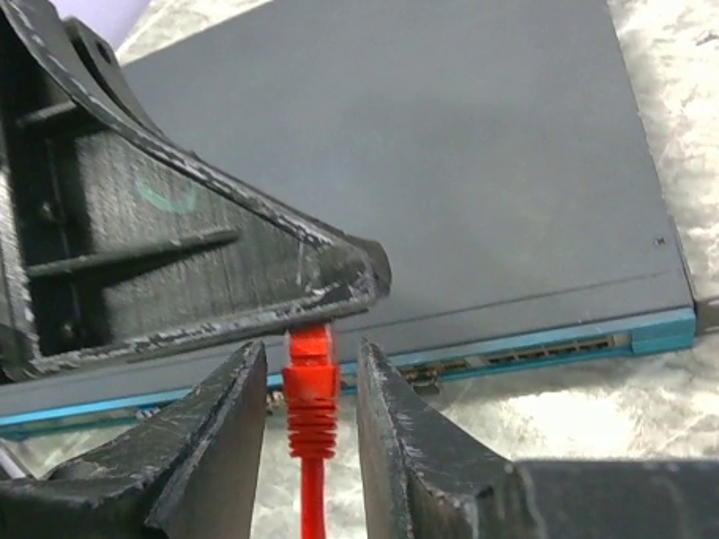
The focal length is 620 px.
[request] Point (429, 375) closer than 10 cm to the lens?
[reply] No
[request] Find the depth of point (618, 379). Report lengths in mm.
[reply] 290 mm, roughly.
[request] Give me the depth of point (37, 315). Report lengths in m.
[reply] Estimated at 0.138 m.
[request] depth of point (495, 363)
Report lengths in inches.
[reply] Around 12.0 in.
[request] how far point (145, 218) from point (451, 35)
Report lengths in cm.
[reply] Just about 26.8 cm.
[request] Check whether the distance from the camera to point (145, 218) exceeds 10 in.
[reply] No
